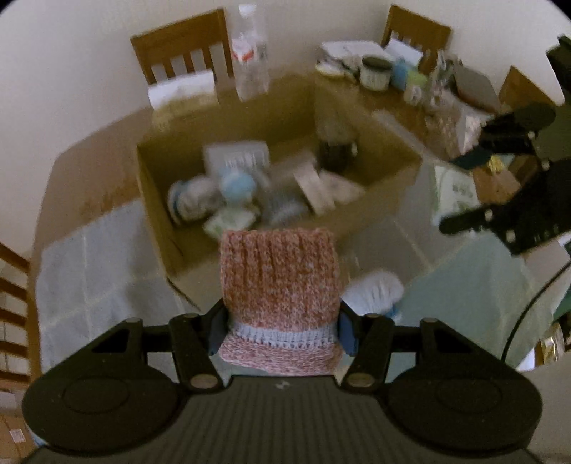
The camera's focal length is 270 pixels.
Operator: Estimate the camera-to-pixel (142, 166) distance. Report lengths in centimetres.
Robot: 29.4 centimetres
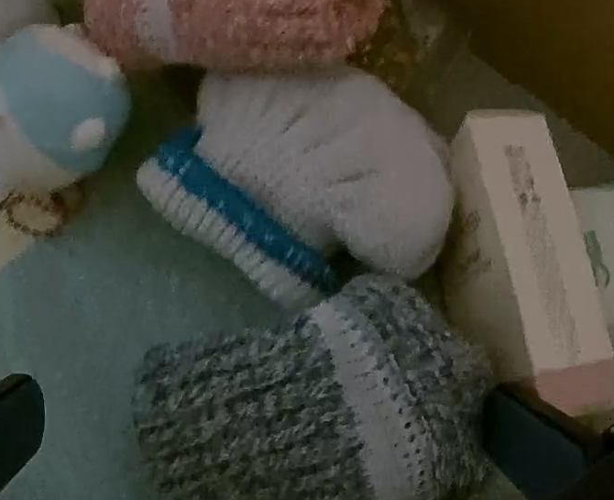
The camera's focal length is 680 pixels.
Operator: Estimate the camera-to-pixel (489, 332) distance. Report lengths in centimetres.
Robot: 16.2 centimetres
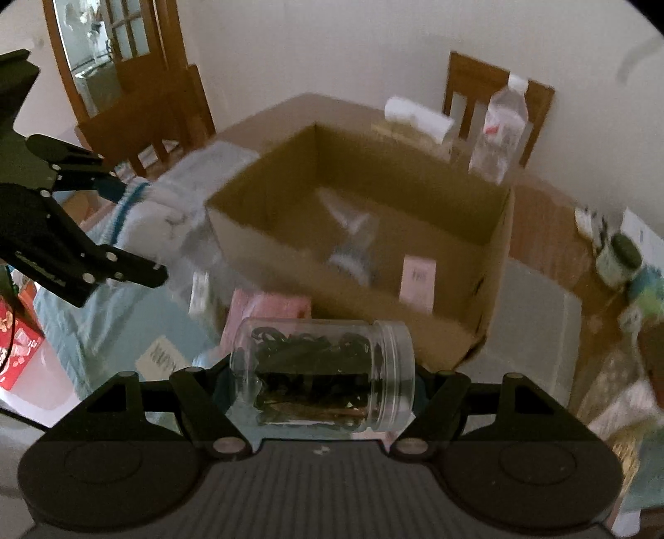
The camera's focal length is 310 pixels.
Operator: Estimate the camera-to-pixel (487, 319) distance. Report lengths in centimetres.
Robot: 21.6 centimetres
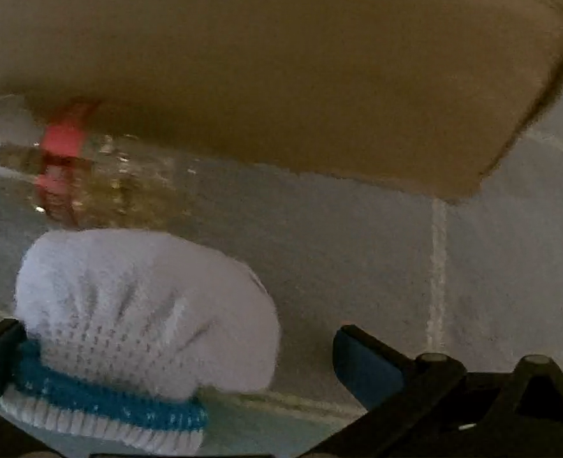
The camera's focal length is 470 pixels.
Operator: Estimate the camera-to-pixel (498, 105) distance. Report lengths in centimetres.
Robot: 14.5 centimetres
